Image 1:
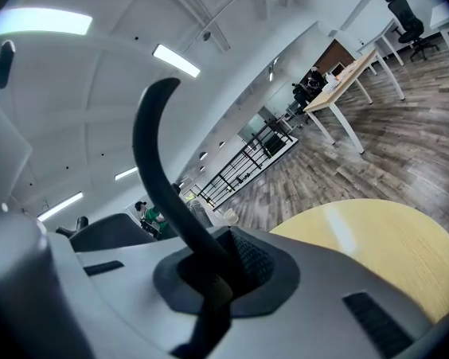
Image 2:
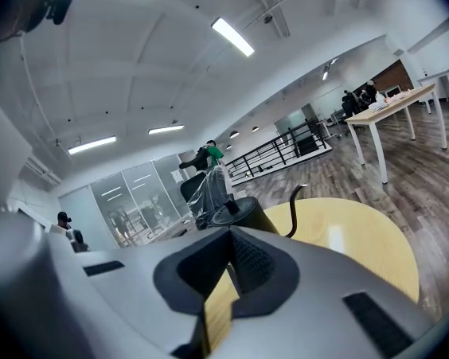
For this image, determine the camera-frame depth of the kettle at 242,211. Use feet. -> The depth is 0.7 feet.
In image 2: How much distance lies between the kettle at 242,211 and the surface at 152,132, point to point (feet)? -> I get 12.8 feet.
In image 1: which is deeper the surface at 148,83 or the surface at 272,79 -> The surface at 272,79, I'd say.
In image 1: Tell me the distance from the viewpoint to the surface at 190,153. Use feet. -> I'd estimate 13.8 feet.
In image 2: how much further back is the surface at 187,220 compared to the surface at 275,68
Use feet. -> 4.7 feet.
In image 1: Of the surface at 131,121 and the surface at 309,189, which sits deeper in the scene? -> The farther one is the surface at 131,121.
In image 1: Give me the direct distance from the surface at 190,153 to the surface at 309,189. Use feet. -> About 12.5 feet.
